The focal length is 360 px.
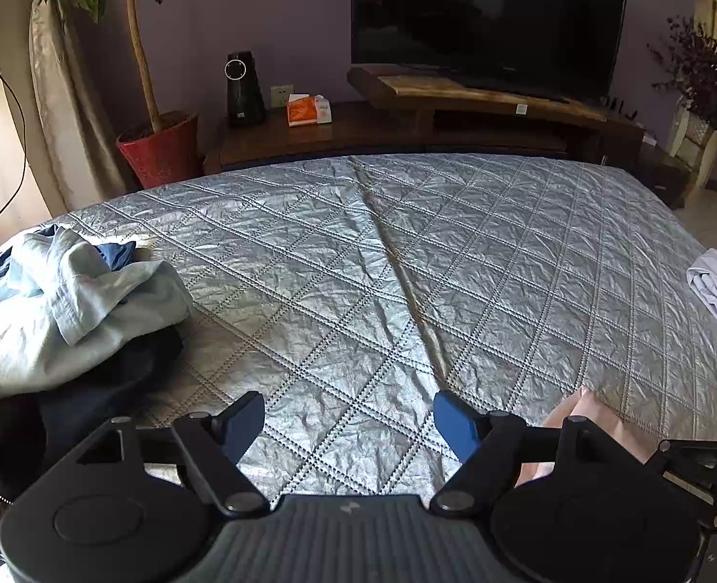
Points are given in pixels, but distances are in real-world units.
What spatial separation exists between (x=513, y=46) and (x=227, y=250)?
1191 mm

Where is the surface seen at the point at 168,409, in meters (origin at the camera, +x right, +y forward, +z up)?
(-0.147, 0.238, -0.090)

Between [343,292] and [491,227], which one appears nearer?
[343,292]

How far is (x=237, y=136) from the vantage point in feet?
3.22

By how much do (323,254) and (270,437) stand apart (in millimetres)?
198

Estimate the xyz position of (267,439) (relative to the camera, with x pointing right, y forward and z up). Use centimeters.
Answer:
(-6.3, 22.8, -10.2)

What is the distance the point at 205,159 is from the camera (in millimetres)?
903

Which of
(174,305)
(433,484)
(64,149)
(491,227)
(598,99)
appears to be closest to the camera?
(433,484)

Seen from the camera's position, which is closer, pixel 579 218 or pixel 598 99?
pixel 579 218

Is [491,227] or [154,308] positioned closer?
[154,308]

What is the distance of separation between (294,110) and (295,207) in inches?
28.89

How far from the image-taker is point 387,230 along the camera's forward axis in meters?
0.40

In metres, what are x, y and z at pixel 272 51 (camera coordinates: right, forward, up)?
(-0.307, 1.074, 0.887)

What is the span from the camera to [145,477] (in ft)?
0.19

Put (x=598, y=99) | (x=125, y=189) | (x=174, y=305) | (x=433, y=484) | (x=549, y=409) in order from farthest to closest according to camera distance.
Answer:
1. (x=598, y=99)
2. (x=125, y=189)
3. (x=174, y=305)
4. (x=549, y=409)
5. (x=433, y=484)

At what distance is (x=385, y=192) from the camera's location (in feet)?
1.50

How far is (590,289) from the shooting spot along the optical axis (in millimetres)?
339

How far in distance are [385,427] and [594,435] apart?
17.8cm

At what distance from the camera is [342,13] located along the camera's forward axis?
1015 millimetres

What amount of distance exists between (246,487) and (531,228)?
0.45 metres

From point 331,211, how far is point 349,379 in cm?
22.8

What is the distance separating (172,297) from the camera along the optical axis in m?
0.27

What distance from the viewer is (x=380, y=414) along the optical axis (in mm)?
246
